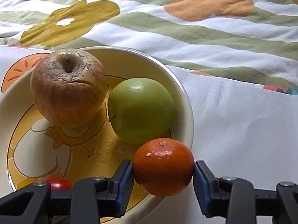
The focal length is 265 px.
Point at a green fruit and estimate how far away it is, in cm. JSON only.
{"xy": [141, 109], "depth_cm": 20.0}
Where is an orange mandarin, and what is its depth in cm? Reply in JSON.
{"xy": [163, 166], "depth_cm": 13.0}
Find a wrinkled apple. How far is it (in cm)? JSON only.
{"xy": [69, 90], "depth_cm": 20.3}
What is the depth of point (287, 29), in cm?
60.7
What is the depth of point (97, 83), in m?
0.219
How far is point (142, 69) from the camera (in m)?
0.261
